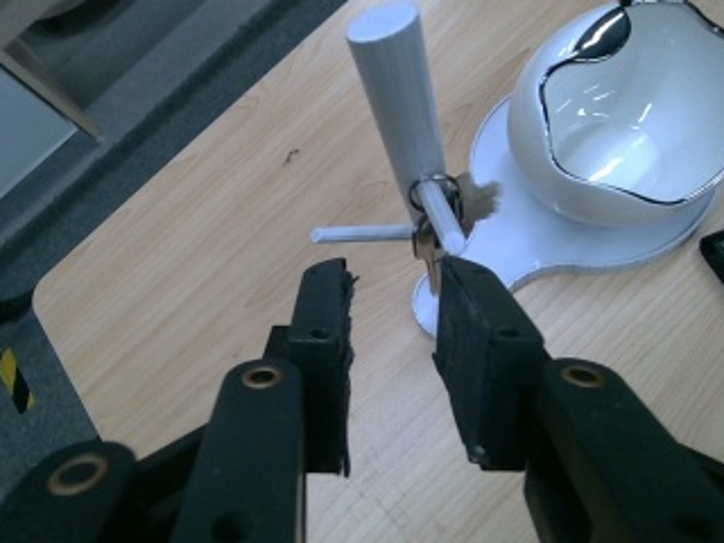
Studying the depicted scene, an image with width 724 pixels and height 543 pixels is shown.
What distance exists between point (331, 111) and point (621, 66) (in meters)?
0.234

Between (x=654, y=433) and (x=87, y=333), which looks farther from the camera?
(x=87, y=333)

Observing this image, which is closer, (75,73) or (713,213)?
(713,213)

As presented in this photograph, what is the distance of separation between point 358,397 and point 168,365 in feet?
0.538

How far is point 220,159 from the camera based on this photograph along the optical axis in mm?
464

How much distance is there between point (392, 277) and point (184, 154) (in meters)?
0.251

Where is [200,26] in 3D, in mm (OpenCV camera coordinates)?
(-471, -714, 1404)

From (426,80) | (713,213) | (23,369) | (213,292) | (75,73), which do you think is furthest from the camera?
(75,73)

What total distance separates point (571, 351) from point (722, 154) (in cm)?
14.7

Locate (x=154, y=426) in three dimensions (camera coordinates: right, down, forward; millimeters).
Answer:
(-165, 123, 383)

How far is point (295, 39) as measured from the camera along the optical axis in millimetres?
1333

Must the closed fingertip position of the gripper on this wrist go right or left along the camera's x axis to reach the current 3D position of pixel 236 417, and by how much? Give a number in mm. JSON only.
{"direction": "left", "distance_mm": 22}

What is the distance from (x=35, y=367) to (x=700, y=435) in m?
1.373

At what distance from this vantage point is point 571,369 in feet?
0.241

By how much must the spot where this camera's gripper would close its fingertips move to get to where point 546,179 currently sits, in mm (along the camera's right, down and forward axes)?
(104, -62, 183)

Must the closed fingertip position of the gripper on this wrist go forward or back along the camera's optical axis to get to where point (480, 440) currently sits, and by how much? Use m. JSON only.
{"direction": "back", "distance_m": 0.033}

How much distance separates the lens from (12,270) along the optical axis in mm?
1284

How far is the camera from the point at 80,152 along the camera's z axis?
1.350 m

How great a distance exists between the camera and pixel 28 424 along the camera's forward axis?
1148mm

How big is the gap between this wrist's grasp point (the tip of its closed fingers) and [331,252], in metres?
0.290

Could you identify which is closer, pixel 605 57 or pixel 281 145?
pixel 605 57

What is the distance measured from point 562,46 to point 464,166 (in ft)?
0.426

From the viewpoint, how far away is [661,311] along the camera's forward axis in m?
0.329

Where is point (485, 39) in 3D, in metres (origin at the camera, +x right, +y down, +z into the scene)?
(0.109, -0.206, 0.439)

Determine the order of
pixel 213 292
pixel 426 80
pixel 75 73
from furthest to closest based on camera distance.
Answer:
pixel 75 73
pixel 213 292
pixel 426 80

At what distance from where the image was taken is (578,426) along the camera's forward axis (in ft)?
0.201

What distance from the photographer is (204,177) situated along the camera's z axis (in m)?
0.460
